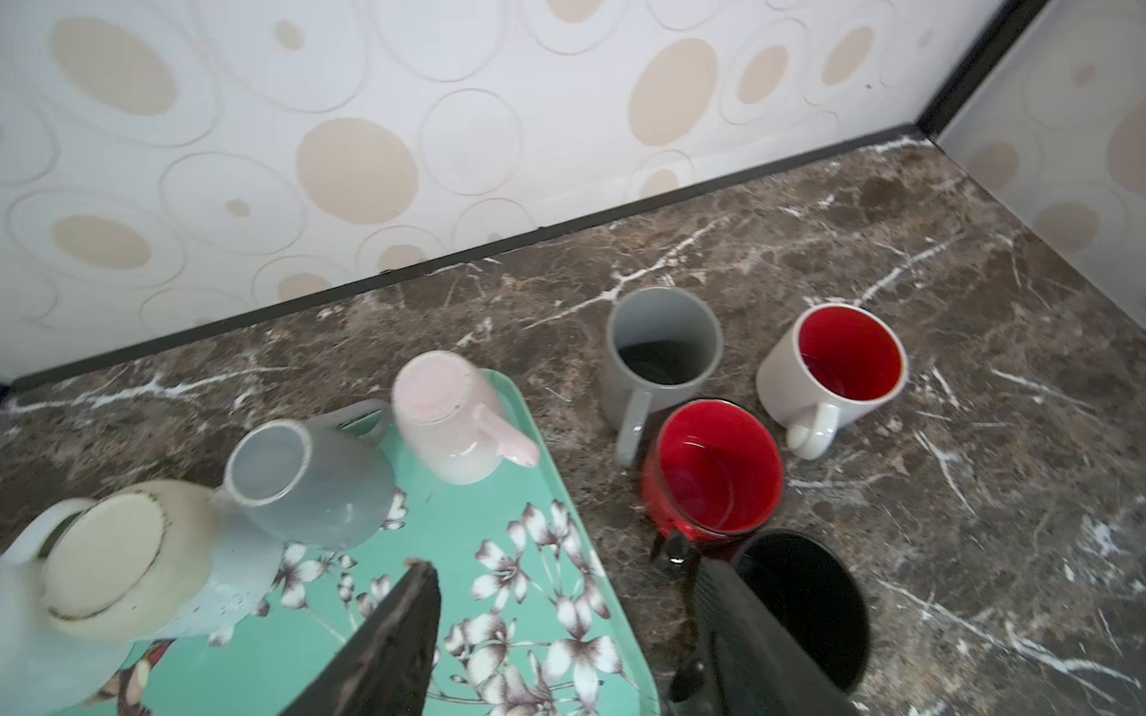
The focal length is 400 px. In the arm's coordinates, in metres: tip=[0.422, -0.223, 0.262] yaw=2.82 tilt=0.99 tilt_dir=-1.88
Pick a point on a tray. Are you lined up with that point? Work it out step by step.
Tray: at (458, 521)
Going straight down, the gripper lands at: (570, 603)
Error right in the image ≈ -0.093 m
Error up in the image ≈ 0.057 m
Image right, in the arm's axes = (cos(yaw), sin(yaw)) = (cos(2.82), sin(2.82)) = (-0.949, 0.316)
Image up, in the arm's axes = (-sin(yaw), cos(yaw)) = (-0.316, -0.949)
Move = error right * image right + error up * image up = -0.093 * (-0.949, 0.316) + 0.057 * (-0.316, -0.949) = (0.070, -0.083) m
New position = tip + move = (0.422, -0.223) + (0.070, -0.083) = (0.492, -0.306) m
Distance to move = sqrt(0.070^2 + (-0.083)^2) = 0.109 m
Lined up (within 0.02 m)? 0.109 >= 0.02, so no
